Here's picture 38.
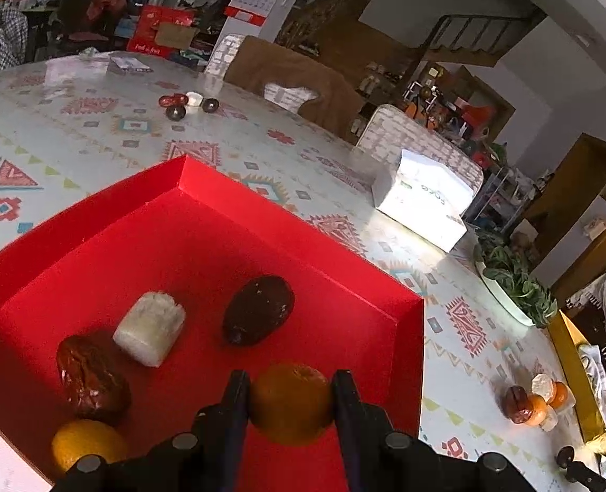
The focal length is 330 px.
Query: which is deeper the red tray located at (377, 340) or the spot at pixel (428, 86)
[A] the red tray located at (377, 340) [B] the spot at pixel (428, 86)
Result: B
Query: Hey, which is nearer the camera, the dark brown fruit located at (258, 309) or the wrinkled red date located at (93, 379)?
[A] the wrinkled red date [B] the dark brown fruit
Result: A
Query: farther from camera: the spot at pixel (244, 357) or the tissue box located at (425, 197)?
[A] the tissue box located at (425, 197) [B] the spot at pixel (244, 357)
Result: A
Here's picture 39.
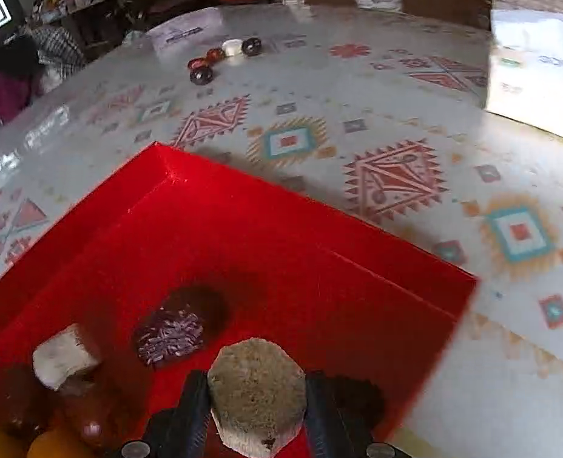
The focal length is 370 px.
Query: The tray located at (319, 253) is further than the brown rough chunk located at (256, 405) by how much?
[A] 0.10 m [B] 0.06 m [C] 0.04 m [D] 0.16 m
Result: A
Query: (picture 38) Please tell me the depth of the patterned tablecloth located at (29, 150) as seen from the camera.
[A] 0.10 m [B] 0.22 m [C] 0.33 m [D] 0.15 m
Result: B
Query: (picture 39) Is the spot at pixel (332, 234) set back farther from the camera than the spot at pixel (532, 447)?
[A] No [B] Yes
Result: B
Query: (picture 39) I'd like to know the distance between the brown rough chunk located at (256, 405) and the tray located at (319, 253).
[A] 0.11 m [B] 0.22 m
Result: A
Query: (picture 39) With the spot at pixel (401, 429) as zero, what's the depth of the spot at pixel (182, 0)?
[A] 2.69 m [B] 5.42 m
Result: A
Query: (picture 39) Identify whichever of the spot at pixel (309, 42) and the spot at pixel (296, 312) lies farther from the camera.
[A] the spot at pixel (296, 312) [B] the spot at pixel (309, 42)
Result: B
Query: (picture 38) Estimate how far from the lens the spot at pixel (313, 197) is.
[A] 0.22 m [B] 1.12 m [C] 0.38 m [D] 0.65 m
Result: C
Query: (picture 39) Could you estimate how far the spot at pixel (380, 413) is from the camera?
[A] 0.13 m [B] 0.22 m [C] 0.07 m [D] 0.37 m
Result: A
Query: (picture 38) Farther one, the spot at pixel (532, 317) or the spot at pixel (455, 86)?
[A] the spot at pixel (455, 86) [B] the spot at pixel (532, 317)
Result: A
